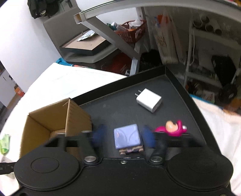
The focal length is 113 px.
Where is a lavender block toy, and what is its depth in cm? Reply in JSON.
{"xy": [127, 138], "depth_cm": 17.6}
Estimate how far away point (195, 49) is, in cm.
53.7
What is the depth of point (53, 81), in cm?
46.9
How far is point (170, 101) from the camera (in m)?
0.244
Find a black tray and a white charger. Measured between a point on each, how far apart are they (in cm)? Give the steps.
Black tray: pixel (177, 84), depth ≈ 24.1 cm
White charger: pixel (149, 102), depth ≈ 23.3 cm
Gap across the image ≈ 8.4 cm
Depth gap = 24.1 − 23.3 = 0.8 cm
Total distance = √(gap across the image² + depth gap²) = √(8.4² + 0.8²) = 8.4 cm
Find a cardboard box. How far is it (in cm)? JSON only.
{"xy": [45, 119], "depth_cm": 22.4}
